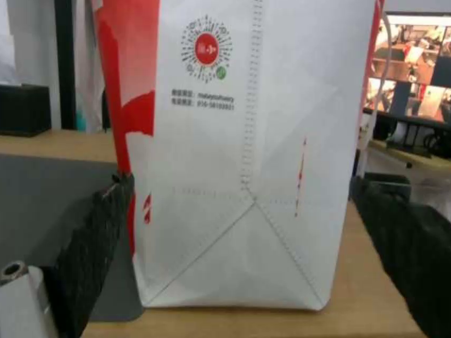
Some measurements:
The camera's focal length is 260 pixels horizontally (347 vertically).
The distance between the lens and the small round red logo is 22.6 cm.
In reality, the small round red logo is 2.1 cm wide.
